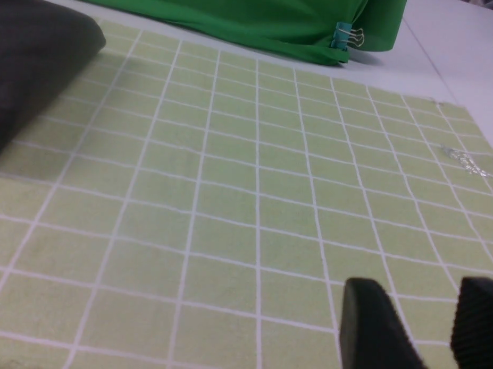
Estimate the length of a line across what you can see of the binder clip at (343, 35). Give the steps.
Actual size: about 4.3 cm
Edge pixels: (333, 33), (363, 40)
Apparent size = sqrt((363 - 333)^2 + (40 - 33)^2) = 31 px
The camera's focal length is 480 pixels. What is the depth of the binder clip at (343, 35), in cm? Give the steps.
Distance = focal length * actual size / apparent size = 480 * 4.3 / 31 = 66.6 cm
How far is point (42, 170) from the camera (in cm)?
33.4
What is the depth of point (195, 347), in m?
0.242
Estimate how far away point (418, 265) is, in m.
0.327
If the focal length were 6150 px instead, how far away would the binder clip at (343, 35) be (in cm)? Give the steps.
Distance = focal length * actual size / apparent size = 6150 * 4.3 / 31 = 853.1 cm
